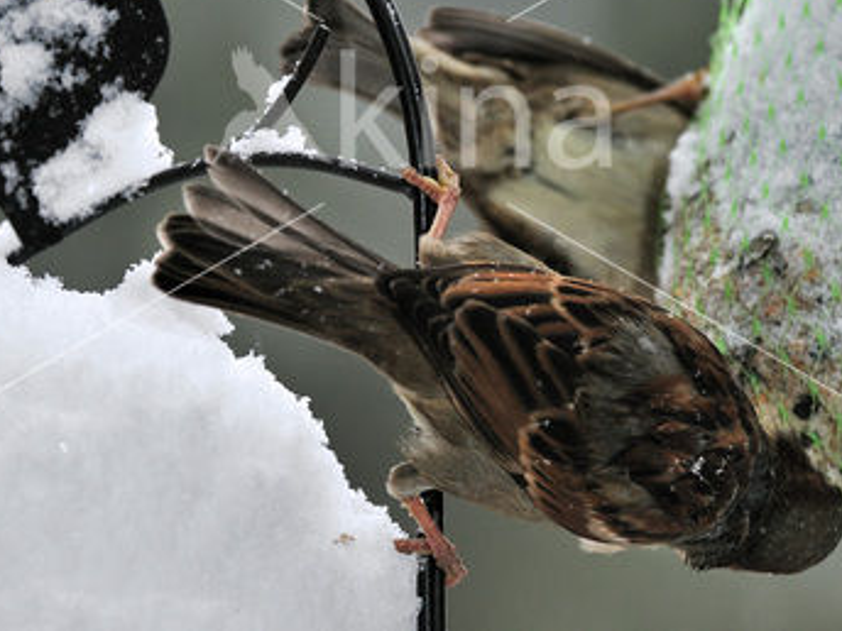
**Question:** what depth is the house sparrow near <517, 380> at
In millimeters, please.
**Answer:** 447 mm

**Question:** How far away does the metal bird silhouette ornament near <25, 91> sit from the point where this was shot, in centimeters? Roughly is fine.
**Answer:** 45 cm

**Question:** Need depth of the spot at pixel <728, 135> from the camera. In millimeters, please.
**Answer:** 483 mm

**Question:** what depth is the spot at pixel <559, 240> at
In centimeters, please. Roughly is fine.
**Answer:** 55 cm

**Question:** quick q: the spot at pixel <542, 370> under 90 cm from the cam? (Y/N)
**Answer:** Y

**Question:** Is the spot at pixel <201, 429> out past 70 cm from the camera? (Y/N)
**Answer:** N

